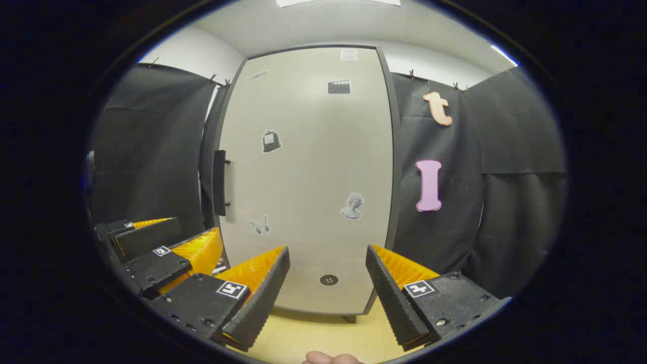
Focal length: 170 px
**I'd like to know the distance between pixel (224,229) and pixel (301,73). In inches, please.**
17.1

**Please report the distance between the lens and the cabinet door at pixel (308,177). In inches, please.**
11.0

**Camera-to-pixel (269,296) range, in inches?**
3.2

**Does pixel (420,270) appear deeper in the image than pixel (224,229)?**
No

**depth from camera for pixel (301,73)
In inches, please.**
10.6

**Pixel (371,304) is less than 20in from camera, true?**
Yes

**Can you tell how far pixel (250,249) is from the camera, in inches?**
11.8

